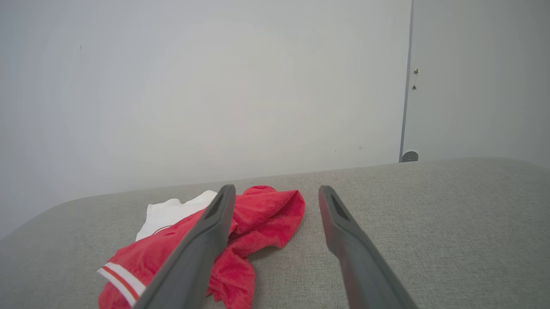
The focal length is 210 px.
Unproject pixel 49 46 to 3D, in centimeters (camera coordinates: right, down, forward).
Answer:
(-53.5, -25.7, 47.2)

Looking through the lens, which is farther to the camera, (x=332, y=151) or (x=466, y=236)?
(x=332, y=151)

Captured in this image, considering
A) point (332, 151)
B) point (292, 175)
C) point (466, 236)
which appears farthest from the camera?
point (332, 151)

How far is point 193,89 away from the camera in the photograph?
51.7 cm

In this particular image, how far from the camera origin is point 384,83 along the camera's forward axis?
475mm

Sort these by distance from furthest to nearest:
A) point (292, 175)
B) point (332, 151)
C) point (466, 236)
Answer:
point (332, 151), point (292, 175), point (466, 236)

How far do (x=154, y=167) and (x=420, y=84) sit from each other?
2.376 ft

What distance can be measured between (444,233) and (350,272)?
22.2 centimetres

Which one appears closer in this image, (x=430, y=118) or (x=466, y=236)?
(x=466, y=236)

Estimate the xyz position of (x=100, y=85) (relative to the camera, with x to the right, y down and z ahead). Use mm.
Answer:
(-434, -172, 515)

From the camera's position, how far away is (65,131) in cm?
57.1

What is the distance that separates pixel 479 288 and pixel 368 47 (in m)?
0.441

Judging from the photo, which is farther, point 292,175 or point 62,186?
point 62,186

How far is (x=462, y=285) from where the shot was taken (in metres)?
0.171

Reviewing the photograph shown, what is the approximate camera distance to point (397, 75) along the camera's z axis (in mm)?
464

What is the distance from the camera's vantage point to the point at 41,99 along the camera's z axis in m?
0.530

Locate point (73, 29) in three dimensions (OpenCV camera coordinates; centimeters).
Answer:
(-45.8, -28.4, 45.7)

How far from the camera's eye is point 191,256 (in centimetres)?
6.9

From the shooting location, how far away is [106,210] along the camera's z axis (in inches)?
16.77

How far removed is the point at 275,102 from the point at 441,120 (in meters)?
0.408

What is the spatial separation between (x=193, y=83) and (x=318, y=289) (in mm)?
493

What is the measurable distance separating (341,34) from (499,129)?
46.8cm

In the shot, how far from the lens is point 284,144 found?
0.566 m
